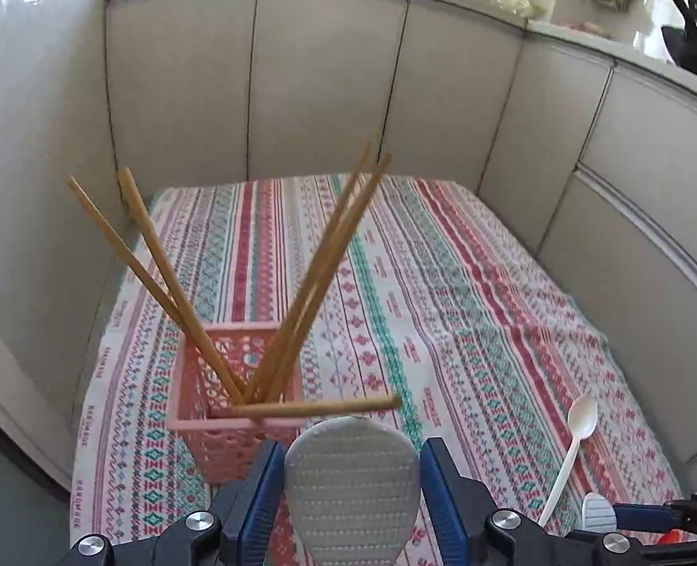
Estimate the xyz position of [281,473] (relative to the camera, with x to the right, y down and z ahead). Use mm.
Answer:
(-21, 56, 102)

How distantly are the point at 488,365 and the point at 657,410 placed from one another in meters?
0.644

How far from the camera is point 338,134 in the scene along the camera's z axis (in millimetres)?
1090

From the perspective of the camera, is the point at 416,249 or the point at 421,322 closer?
the point at 421,322

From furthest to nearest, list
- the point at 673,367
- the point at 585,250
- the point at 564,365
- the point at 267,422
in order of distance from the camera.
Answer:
1. the point at 585,250
2. the point at 673,367
3. the point at 564,365
4. the point at 267,422

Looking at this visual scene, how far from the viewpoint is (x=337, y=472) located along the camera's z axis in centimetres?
10.6

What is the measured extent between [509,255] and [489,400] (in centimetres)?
29.9

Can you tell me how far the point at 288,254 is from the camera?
19.16 inches

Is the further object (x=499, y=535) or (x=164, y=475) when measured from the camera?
(x=164, y=475)

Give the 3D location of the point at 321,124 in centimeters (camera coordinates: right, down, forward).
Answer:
(-7.8, -47.2, 105.5)

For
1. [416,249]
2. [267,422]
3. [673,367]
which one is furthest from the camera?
[673,367]

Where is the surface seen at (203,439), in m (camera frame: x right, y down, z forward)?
(-0.084, 0.087, 0.194)

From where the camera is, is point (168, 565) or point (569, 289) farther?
point (569, 289)

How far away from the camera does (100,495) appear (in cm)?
21.5

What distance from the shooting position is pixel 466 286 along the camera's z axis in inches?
19.03

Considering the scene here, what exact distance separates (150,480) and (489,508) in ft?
0.868

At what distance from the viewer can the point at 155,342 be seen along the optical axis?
346 mm

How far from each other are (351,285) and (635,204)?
73.5 cm

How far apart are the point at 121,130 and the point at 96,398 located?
92.1cm

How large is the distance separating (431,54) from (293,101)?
42.8cm

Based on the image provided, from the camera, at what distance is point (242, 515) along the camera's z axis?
0.238 ft

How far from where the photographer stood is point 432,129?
1141 millimetres

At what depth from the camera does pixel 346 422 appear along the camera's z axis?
11.0 centimetres
